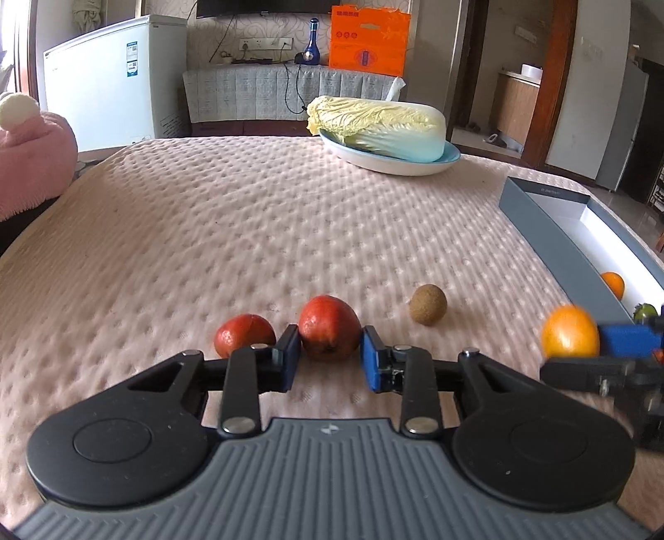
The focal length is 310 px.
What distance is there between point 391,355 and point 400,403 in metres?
0.05

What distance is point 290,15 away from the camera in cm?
151.9

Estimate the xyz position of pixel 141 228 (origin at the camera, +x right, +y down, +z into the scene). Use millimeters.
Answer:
(-174, -29, 246)

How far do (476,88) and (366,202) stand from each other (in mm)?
3546

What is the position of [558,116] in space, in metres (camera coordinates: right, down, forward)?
(1.935, -1.220, 1.884)

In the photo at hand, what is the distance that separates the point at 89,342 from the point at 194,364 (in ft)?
0.42

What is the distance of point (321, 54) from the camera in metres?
1.64

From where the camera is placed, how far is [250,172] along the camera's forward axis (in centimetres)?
35.4

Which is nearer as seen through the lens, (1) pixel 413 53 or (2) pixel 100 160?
(2) pixel 100 160

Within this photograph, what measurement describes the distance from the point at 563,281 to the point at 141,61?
180.9 cm

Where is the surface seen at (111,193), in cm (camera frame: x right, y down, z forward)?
(-26.0, -7.9, 29.4)

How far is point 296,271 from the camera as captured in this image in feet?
0.73

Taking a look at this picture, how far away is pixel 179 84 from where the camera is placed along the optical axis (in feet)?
5.02

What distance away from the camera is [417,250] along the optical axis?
25.6 centimetres

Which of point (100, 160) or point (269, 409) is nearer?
point (269, 409)

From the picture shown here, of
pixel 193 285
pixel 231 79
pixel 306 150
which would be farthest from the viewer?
pixel 231 79

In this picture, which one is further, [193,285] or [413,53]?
[413,53]

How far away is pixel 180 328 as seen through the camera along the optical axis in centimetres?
17.0

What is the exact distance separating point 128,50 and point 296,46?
1070 mm

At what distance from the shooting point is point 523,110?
2415 mm

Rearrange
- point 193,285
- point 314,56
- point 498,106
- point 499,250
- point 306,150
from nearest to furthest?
point 193,285 < point 499,250 < point 306,150 < point 314,56 < point 498,106

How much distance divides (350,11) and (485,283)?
63.69 inches

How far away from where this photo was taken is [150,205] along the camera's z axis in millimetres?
276
